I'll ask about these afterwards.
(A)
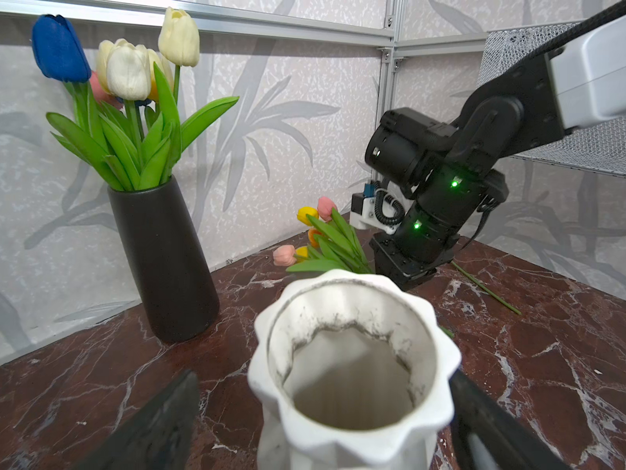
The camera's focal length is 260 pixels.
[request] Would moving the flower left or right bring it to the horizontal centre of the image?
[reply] right
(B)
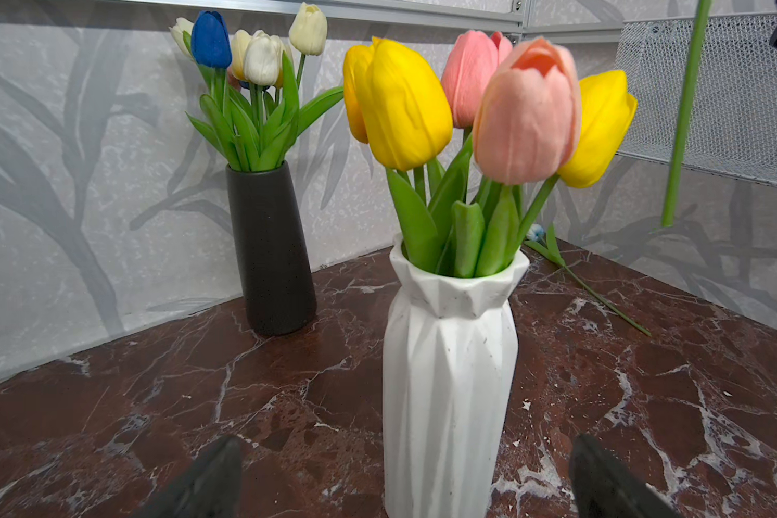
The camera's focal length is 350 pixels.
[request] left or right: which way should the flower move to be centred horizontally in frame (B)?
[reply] left
